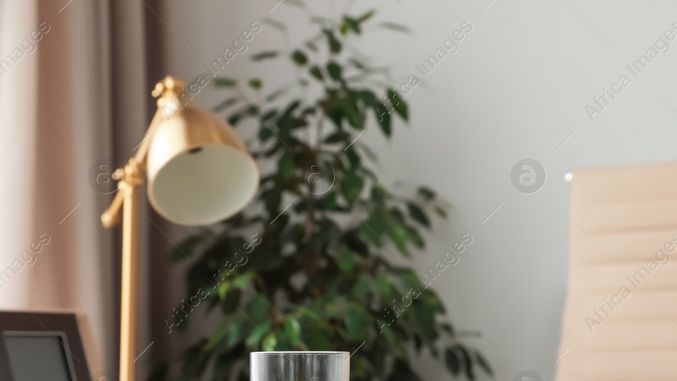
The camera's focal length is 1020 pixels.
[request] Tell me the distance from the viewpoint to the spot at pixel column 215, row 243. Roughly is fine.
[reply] 163 cm or so.
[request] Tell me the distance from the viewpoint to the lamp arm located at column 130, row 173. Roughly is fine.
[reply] 123 cm or so.
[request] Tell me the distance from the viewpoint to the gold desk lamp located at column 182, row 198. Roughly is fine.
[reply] 124 cm or so.
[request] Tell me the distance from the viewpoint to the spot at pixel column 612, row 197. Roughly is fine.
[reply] 133 cm or so.
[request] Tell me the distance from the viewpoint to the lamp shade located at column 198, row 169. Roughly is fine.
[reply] 126 cm or so.
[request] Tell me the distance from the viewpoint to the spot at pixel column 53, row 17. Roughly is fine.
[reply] 139 cm or so.
